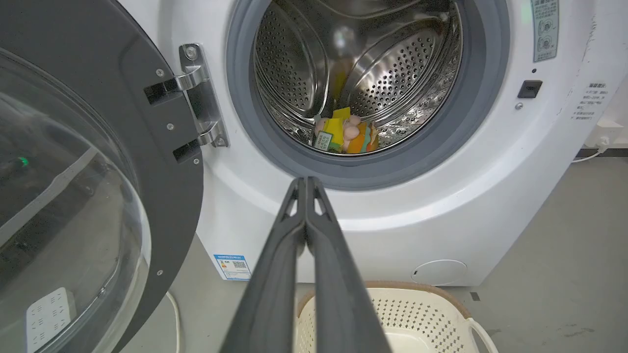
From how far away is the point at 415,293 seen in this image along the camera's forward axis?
1.418ft

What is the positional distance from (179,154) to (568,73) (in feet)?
1.547

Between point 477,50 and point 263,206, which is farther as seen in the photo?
point 263,206

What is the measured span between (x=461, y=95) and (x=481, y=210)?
0.193m

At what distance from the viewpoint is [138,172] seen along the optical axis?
0.828 feet

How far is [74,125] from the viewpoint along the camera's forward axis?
20.5cm

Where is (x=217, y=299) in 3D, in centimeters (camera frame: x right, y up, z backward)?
(-23.0, -31.7, -58.7)

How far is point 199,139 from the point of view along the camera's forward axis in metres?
0.314

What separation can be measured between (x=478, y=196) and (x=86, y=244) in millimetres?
516

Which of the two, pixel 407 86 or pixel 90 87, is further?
pixel 407 86

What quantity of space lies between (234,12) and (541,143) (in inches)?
16.37

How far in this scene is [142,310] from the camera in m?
0.301

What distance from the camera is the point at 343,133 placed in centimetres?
56.5

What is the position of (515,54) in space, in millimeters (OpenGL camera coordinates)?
(234, 134, -260)

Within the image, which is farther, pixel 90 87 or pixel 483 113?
pixel 483 113

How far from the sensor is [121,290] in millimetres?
227

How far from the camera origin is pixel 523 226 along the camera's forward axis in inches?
15.75

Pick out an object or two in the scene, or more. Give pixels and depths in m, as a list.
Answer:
- steel drum (392, 73): 0.566 m
